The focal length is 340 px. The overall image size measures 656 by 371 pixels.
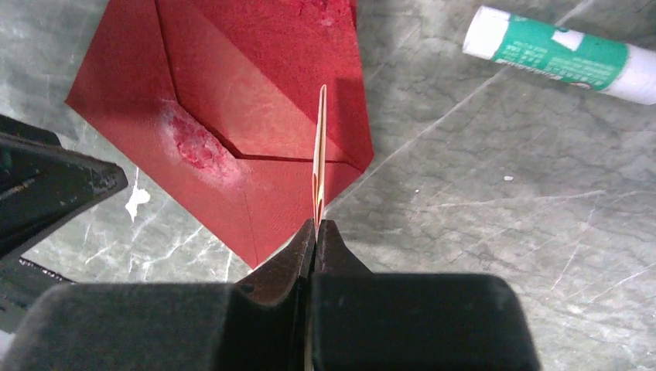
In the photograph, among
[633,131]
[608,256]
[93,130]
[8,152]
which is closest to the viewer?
[8,152]

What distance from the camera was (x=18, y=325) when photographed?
343 millimetres

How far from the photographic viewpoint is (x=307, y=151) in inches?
7.71

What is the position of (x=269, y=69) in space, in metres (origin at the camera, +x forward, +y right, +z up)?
(0.179, -0.035, 0.061)

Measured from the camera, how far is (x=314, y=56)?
0.546ft

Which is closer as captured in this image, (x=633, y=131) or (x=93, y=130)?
(x=633, y=131)

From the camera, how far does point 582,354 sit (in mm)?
220

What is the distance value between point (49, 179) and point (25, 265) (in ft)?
0.777

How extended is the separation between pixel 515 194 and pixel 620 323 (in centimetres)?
11.3

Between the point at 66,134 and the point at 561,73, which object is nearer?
the point at 561,73

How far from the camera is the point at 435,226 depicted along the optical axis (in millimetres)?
201

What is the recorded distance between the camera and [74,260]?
11.34 inches

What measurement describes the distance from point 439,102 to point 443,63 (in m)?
0.019

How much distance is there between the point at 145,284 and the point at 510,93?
17.3 centimetres

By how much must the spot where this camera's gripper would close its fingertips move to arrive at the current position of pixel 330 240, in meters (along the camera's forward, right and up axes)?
(-0.037, 0.005, 0.000)

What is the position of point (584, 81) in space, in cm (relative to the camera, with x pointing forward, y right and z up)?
(13.8, 10.4, 4.3)

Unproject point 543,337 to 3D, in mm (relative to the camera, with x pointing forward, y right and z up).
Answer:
(220, 139, -102)

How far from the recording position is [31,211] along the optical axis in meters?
0.144

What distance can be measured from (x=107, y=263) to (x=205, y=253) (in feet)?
0.329

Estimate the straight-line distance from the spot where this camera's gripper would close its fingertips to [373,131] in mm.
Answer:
64

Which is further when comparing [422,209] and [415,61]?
[422,209]

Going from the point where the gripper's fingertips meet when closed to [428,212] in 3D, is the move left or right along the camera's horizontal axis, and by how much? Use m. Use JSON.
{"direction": "right", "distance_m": 0.062}

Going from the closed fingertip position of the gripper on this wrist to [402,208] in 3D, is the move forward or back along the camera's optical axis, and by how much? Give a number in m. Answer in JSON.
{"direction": "forward", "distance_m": 0.051}

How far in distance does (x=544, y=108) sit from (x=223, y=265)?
8.99 inches

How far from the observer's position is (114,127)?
0.216m

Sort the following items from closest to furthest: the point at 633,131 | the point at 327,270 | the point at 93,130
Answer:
the point at 327,270 → the point at 633,131 → the point at 93,130

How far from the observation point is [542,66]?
0.138 m
